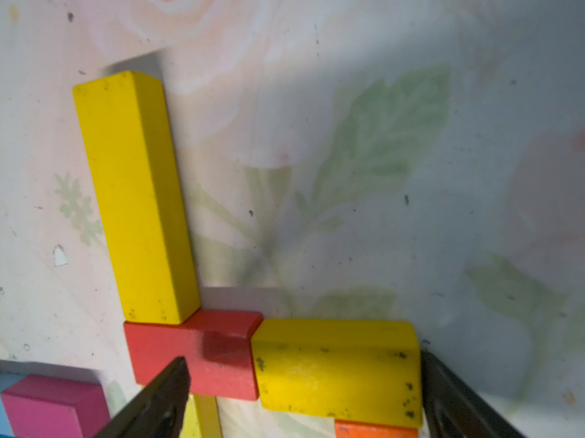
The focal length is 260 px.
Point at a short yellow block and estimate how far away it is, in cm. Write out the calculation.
Location: (338, 373)
Opposite edges: (255, 371), (421, 375)
Size in the image = √((421 - 255)² + (375 - 371)²) = 166 px
Real size ≈ 5.8 cm
Depth = focal length × real size / size in the image = 260 × 5.8 / 166 = 9.1 cm
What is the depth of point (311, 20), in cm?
8.4
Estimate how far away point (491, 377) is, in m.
0.090
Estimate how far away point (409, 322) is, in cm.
9.4
